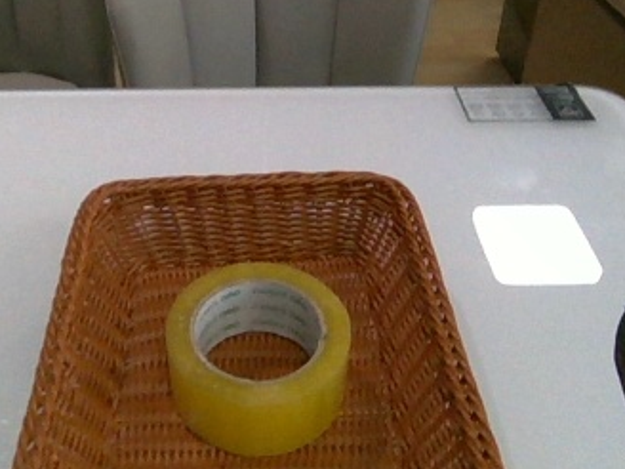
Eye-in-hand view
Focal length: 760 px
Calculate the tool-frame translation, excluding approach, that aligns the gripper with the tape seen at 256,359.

Right by 0.1 inches; down by 11.8 inches.

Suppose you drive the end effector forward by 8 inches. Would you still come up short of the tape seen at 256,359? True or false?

True.

